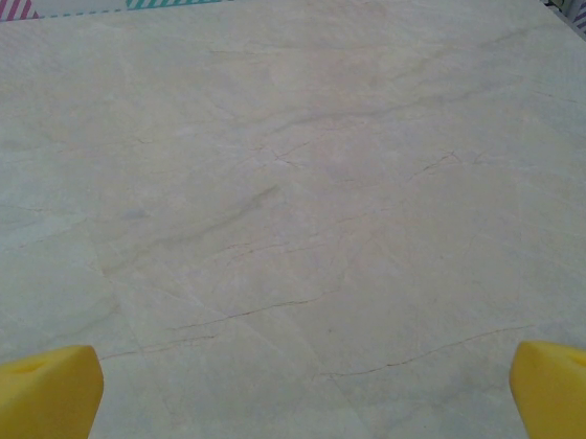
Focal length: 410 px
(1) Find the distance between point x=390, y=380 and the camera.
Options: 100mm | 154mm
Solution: 154mm
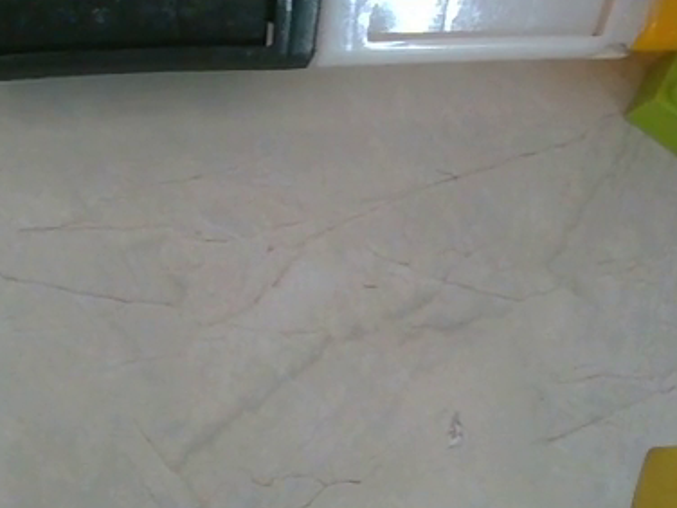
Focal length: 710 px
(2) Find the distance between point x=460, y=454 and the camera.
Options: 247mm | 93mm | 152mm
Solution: 247mm
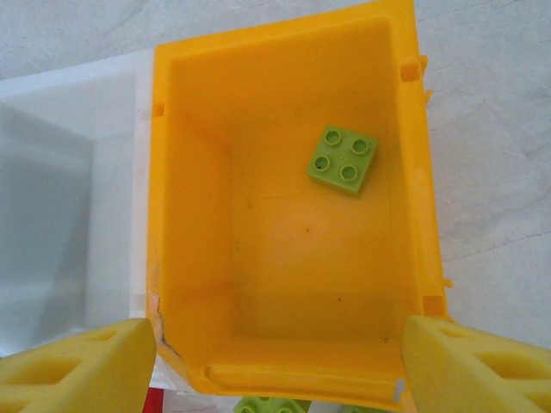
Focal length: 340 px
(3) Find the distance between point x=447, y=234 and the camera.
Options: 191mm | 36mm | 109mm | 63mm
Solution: 191mm
